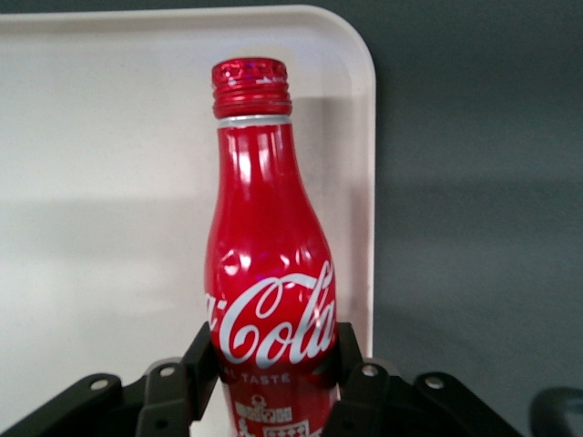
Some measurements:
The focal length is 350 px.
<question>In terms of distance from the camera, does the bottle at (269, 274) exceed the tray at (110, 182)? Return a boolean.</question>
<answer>false</answer>
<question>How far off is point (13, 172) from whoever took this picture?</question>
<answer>around 18.6 cm</answer>
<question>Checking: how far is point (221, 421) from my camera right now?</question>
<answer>around 20.4 cm</answer>
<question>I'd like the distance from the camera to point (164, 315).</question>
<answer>around 19.6 cm</answer>
